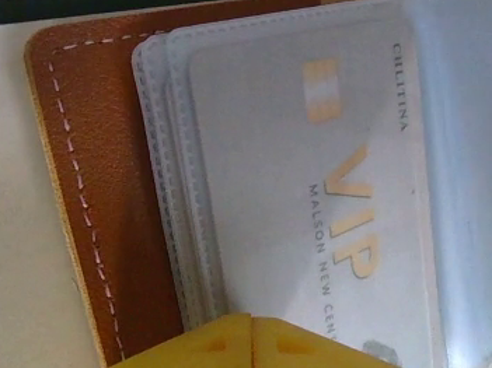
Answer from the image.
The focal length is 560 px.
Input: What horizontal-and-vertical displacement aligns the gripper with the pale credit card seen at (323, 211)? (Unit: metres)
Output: right by 0.014 m, up by 0.015 m
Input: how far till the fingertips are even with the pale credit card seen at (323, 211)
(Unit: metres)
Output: approx. 0.018 m
